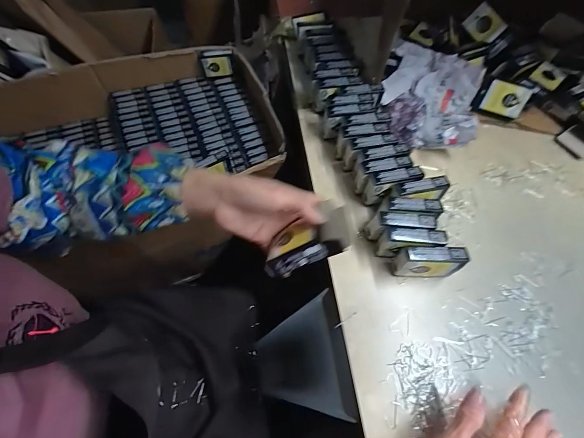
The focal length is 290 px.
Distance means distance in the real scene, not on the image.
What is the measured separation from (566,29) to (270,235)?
0.63 m

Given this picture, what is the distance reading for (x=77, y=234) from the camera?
13.60 inches

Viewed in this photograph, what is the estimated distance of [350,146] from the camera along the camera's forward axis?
0.42 m

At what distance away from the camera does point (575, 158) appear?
19.51 inches

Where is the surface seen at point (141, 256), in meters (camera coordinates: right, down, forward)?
(-0.306, 0.077, 0.599)

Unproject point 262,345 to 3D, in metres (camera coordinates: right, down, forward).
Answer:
(-0.042, 0.184, 0.428)

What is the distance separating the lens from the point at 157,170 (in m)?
0.31

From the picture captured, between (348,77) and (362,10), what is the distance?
1.343ft

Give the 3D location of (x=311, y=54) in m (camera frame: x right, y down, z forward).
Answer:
(0.035, -0.291, 0.521)

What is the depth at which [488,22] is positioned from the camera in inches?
21.30

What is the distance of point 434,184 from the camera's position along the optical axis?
1.290 ft

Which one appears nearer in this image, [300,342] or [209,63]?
[300,342]

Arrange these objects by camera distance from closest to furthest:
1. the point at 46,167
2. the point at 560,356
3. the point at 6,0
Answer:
the point at 46,167, the point at 560,356, the point at 6,0

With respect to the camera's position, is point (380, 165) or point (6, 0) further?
point (6, 0)

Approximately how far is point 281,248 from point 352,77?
1.080 feet

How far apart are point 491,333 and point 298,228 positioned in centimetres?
27.4

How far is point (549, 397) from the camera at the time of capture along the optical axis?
1.092ft

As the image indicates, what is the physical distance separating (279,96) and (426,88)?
1.355 ft

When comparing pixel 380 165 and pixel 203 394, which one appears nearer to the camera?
pixel 380 165

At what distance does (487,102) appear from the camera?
0.51 m

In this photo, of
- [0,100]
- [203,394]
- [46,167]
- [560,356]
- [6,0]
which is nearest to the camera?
[46,167]

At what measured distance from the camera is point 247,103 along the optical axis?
659 mm

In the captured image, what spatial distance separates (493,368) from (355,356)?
16.1 centimetres
